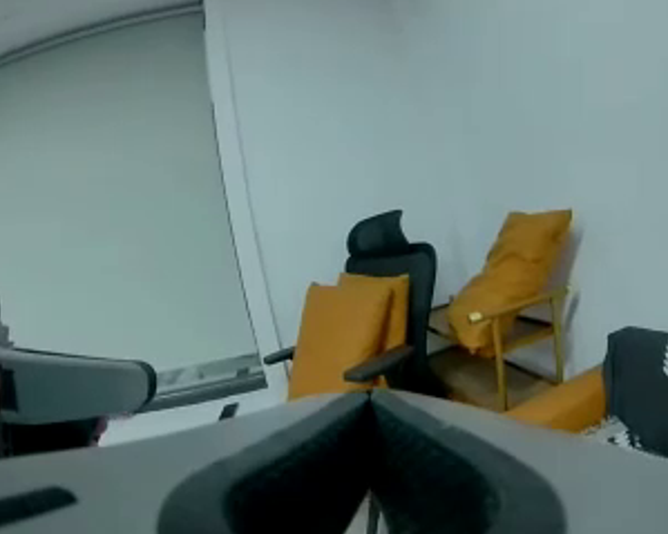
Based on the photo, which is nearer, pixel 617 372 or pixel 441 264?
pixel 617 372

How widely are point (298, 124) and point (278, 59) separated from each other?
0.36m

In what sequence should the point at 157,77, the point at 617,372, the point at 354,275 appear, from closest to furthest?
the point at 617,372, the point at 354,275, the point at 157,77

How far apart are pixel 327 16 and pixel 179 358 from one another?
1862 mm

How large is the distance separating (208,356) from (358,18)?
1860 mm

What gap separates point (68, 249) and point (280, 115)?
50.14 inches

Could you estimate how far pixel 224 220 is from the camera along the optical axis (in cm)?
158.8

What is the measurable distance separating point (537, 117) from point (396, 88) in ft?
2.63

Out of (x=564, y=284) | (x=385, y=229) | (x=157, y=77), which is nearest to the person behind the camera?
(x=564, y=284)

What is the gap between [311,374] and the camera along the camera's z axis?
3.868 ft

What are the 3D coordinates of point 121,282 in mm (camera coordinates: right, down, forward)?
(-1045, 93, 1556)

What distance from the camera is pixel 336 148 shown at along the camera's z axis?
147.9 centimetres

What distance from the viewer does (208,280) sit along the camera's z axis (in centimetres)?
159.1

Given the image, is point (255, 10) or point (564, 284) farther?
point (255, 10)

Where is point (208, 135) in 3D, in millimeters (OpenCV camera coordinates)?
(-634, -643, 1570)

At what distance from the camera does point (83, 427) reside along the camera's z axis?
0.525 feet

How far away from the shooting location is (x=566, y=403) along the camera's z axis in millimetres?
731

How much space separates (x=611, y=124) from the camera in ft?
2.15

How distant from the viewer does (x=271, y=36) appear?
4.708ft

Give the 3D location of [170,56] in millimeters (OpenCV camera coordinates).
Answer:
(-903, -1096, 1537)

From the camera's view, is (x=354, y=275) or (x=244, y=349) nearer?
(x=354, y=275)

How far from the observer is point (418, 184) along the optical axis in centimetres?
151.9

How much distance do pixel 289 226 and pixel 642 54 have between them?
1367 millimetres
